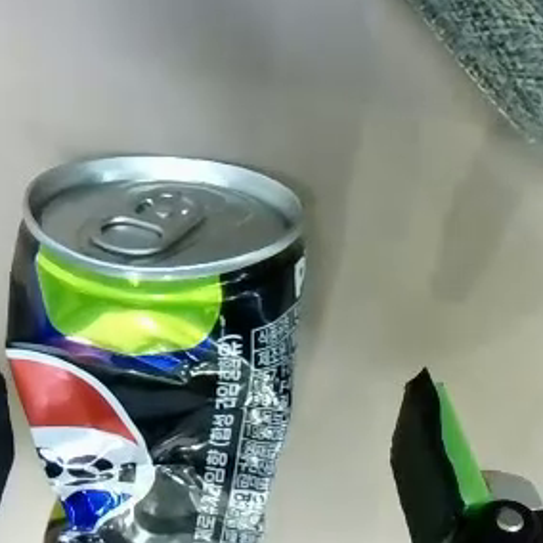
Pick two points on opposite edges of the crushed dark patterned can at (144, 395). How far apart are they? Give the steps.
Real size ≈ 5.1 cm
Edges: (15, 386), (290, 406)
Size in pixels = √((290 − 15)² + (406 − 386)²) = 276 px
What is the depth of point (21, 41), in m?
0.140
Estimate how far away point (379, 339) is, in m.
0.157
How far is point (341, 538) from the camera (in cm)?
18.5
